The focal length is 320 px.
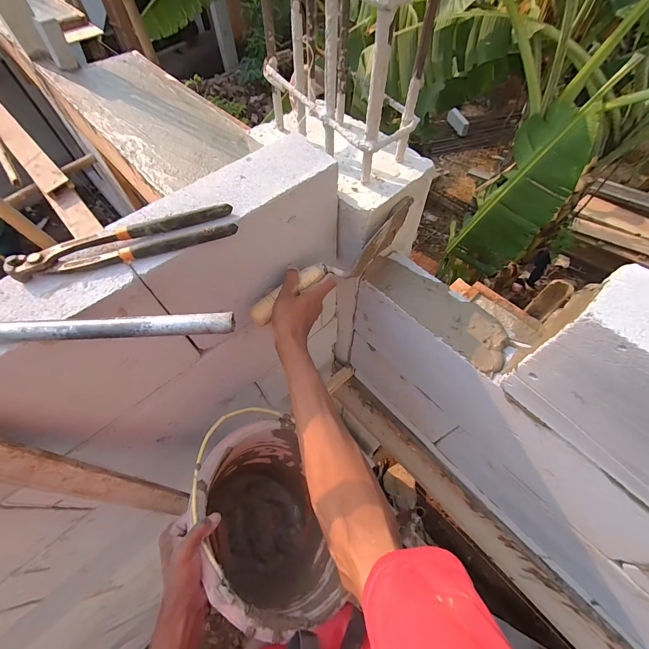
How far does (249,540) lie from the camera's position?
2.031 feet

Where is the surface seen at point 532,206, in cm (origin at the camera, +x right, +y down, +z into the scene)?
(111.9, -63.3, 172.4)

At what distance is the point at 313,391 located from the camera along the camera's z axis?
41.0 cm

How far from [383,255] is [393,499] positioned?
2.529m

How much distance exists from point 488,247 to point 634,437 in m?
2.150

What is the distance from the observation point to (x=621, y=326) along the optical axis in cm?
29.4

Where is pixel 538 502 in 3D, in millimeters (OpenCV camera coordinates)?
(403, 335, 602)

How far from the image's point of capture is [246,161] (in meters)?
0.437

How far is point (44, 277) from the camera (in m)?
0.336

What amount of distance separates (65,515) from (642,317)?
0.827 metres

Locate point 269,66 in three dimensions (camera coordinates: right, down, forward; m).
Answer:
(-0.086, -0.402, 0.499)

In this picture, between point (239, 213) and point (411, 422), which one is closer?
point (239, 213)

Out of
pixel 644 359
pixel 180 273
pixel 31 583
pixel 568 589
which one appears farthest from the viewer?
pixel 568 589

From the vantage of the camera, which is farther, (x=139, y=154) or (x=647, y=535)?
(x=139, y=154)

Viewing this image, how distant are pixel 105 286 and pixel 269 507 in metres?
0.524

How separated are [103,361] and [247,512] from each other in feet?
1.439

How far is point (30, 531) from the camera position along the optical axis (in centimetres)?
48.7

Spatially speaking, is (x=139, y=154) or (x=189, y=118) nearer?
(x=139, y=154)

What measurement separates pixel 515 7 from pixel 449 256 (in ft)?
3.728

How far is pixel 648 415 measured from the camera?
32.0cm

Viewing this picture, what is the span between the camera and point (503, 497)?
0.693 meters

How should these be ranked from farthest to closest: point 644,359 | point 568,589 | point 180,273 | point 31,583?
point 568,589, point 31,583, point 180,273, point 644,359

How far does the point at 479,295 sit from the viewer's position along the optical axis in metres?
1.117
